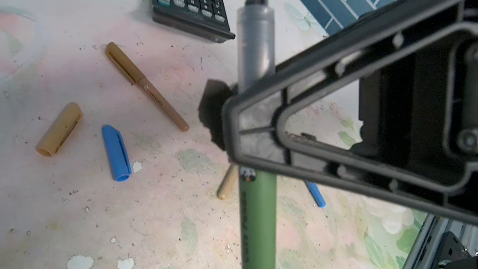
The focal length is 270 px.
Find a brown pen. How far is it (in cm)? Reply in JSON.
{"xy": [117, 57], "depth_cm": 33.9}
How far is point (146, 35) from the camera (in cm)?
39.0
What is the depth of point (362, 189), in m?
0.080
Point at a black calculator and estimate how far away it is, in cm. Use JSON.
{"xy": [188, 9], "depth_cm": 42.2}
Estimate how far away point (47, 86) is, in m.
0.293
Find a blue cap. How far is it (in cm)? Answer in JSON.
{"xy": [114, 143], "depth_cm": 28.7}
